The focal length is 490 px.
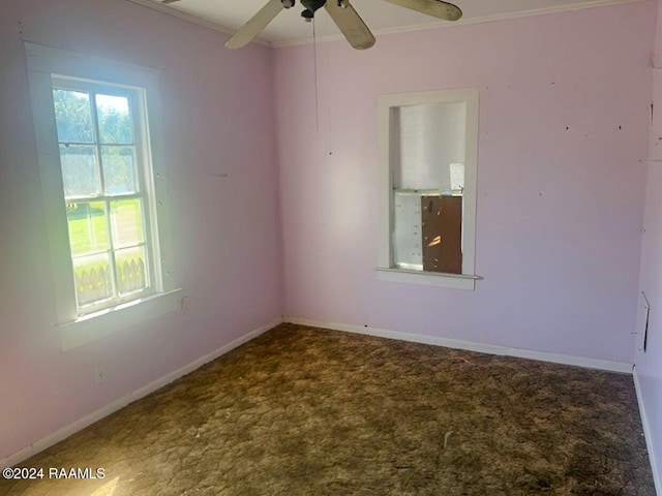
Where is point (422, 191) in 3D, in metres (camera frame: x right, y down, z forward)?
(0.76, -0.47, 4.02)

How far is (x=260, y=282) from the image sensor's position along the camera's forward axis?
4.39 metres

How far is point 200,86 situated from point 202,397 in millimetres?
2210

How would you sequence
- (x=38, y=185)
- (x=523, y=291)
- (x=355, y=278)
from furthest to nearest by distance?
(x=355, y=278)
(x=523, y=291)
(x=38, y=185)

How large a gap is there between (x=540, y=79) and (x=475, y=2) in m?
0.72

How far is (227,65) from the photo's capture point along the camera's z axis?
381cm

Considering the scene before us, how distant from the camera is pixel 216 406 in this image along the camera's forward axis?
3092 mm

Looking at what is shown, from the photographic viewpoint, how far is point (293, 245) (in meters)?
4.59

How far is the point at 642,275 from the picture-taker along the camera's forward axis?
10.6 ft

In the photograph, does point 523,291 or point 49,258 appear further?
point 523,291

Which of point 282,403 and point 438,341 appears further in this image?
point 438,341

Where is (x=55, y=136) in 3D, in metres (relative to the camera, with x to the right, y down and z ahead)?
(-1.48, -0.60, 2.62)

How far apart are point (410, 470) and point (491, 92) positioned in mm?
2663

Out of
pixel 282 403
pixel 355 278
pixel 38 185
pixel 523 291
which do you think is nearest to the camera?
pixel 38 185

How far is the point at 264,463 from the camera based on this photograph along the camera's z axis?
98.2 inches

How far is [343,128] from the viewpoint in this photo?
13.7 ft

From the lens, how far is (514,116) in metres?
3.54

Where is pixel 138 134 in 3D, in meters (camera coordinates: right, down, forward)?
(-1.26, -0.74, 3.19)

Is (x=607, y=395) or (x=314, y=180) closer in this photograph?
(x=607, y=395)

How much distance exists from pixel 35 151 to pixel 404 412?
2534 mm

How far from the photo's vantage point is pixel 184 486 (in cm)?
233

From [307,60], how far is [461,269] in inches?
87.2

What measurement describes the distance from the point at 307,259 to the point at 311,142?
1.08m
